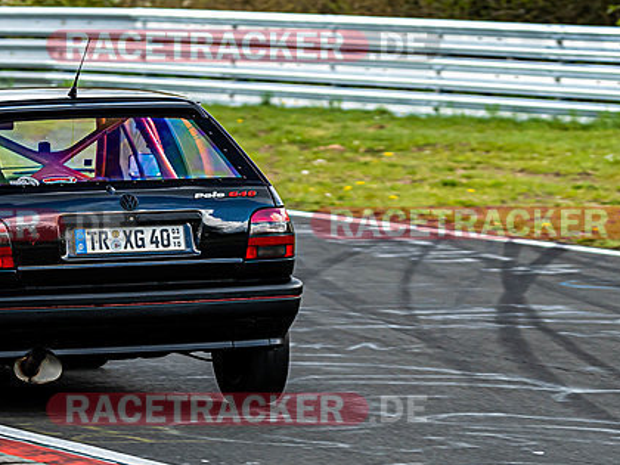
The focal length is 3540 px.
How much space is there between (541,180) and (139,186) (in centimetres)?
1801

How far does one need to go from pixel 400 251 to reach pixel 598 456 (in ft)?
39.8

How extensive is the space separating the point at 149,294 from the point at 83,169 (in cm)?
116

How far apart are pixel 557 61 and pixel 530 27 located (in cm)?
52

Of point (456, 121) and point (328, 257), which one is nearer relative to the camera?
point (328, 257)

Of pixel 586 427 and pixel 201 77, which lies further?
pixel 201 77

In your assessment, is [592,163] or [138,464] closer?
[138,464]

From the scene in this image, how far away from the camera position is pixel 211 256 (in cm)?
1604

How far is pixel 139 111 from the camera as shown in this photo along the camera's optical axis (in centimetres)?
1690

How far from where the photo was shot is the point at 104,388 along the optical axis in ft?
58.5

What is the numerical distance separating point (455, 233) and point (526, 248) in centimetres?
160

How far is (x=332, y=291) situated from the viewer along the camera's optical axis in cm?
2344

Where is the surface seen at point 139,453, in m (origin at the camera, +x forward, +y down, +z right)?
(14.66, 0.92, -0.71)

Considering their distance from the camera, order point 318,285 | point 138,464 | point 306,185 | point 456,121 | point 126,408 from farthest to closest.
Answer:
point 456,121, point 306,185, point 318,285, point 126,408, point 138,464

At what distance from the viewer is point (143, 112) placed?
55.4 feet

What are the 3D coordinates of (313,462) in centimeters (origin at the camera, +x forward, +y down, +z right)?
(1444, 94, 2)

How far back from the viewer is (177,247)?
15936 millimetres

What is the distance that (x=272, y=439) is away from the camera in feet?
50.4

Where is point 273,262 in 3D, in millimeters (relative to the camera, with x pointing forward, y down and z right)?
(16359, 137, -167)

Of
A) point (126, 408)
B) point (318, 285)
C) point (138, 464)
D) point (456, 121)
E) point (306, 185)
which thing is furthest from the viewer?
point (456, 121)

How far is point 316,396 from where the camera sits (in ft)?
56.6

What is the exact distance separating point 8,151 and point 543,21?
34378mm

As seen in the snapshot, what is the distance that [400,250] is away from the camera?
2697 cm
